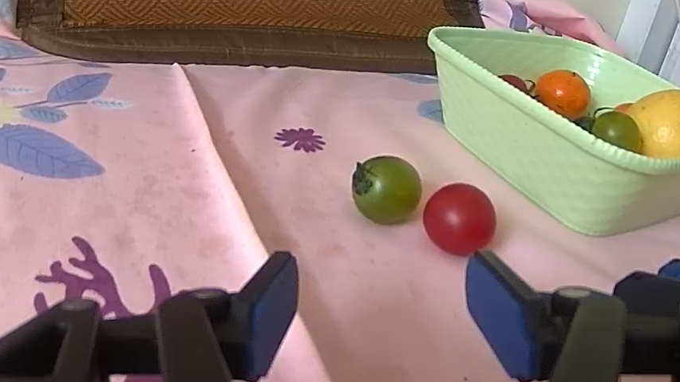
If I poke the right side of the big yellow fruit at (675, 123), as seen in the image, does it move closer to the red tomato at (457, 213)?
yes

If a person described the red tomato at (457, 213) as being to the left of the big yellow fruit at (675, 123) here, did they make an error?
no

After mirroring the image left-to-right, is the green basket at (599, 188) on the left or right side?
left

Of the two upright gridlines in a rule-of-thirds overlay, which one, right or left, is more distant from the green basket at (599, 188)?
left

